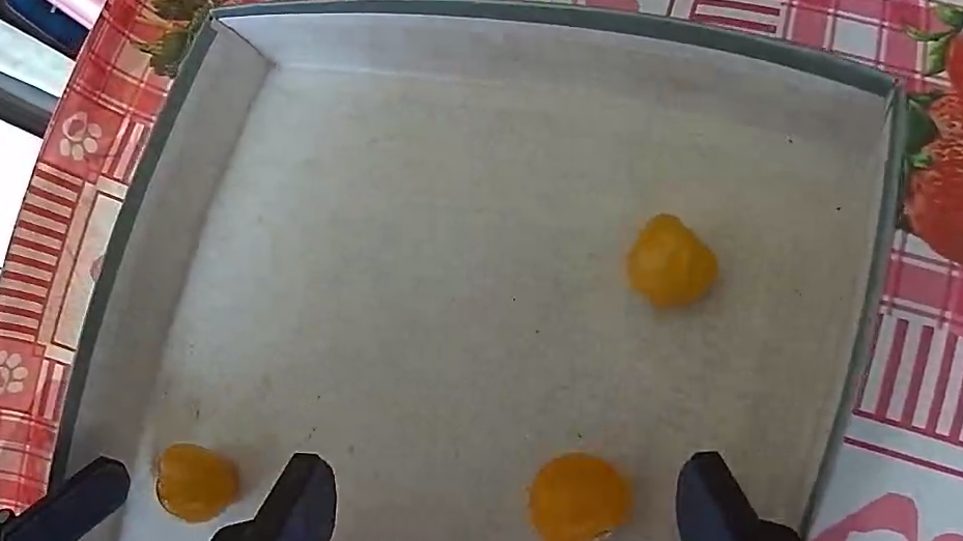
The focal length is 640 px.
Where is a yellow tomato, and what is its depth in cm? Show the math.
Pixel: (579, 495)
Endpoints: (531, 521), (620, 476)
Apparent size = √((620 - 531)² + (521 - 476)²) = 100 px
Actual size ≈ 2.1 cm
Depth = focal length · actual size / apparent size = 640 · 2.1 / 100 = 13.4 cm
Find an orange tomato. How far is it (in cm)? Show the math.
Pixel: (672, 266)
Endpoints: (637, 236), (701, 295)
Apparent size = √((701 - 637)² + (295 - 236)²) = 87 px
Actual size ≈ 1.9 cm
Depth = focal length · actual size / apparent size = 640 · 1.9 / 87 = 14.0 cm
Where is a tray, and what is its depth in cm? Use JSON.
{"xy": [384, 210], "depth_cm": 18.0}
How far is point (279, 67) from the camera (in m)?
0.212
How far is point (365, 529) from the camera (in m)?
0.161
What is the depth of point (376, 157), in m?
0.185
